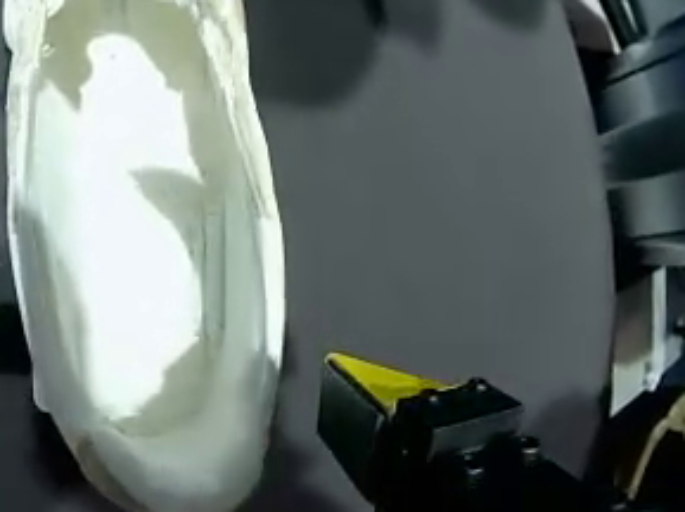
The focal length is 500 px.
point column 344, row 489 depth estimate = 26.0 centimetres
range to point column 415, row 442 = 7.8 centimetres
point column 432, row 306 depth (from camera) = 28.4 centimetres
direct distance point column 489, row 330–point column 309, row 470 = 13.6 centimetres
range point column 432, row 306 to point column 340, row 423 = 18.8 centimetres
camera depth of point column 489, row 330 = 30.6 centimetres
